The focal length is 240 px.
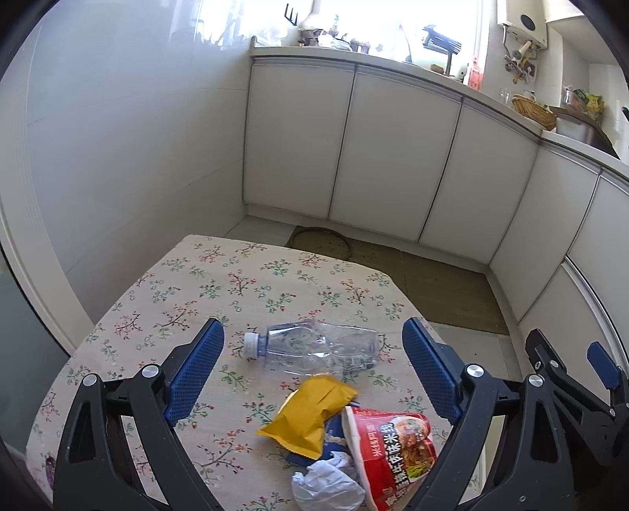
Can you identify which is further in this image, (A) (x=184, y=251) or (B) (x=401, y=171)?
(B) (x=401, y=171)

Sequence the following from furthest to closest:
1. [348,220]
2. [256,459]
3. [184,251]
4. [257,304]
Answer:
[348,220], [184,251], [257,304], [256,459]

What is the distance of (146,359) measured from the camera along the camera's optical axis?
0.834 feet

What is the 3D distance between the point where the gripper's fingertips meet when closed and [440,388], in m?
0.077

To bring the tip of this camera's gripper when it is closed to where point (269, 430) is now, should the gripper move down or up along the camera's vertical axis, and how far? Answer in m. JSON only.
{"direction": "down", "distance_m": 0.152}

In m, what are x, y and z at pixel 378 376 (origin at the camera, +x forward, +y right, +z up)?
(0.300, 0.089, -0.166)

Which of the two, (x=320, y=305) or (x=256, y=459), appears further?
(x=320, y=305)

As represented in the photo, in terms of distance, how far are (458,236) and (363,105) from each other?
65.4cm

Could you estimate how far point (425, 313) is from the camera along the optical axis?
0.761 metres

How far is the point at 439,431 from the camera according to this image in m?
0.227

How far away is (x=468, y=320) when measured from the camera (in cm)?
75.1

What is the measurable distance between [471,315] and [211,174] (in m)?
1.085

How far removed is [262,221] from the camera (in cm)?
109.5

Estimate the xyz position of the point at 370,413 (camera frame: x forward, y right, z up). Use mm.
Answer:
(215, 60, -167)

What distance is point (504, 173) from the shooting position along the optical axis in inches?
27.46

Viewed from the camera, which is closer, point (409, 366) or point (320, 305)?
point (409, 366)

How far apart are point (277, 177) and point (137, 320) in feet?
2.588

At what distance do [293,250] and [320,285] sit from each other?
0.343 feet

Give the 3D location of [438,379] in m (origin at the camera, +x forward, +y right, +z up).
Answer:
(0.073, 0.046, -0.045)

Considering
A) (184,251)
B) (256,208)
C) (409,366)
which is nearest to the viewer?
(409,366)

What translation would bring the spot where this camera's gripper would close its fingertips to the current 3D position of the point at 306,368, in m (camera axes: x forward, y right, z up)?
(0.159, -0.010, -0.108)

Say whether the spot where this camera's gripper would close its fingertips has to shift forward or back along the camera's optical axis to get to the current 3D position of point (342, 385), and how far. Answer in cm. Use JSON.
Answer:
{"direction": "forward", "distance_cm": 14.4}

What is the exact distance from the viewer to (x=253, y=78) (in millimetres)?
721

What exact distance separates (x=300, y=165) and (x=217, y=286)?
665mm

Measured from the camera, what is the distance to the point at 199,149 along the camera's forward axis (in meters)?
0.636

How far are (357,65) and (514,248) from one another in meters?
0.929

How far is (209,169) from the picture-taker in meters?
0.729
